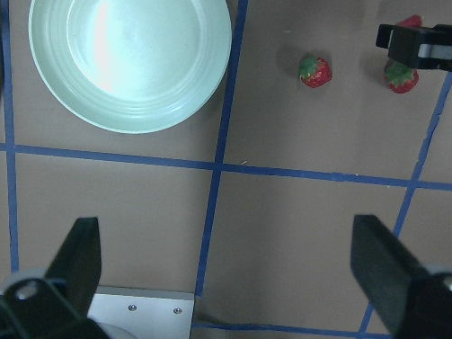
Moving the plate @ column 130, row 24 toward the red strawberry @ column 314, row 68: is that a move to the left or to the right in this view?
right
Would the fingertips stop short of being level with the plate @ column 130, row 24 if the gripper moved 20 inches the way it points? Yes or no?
no
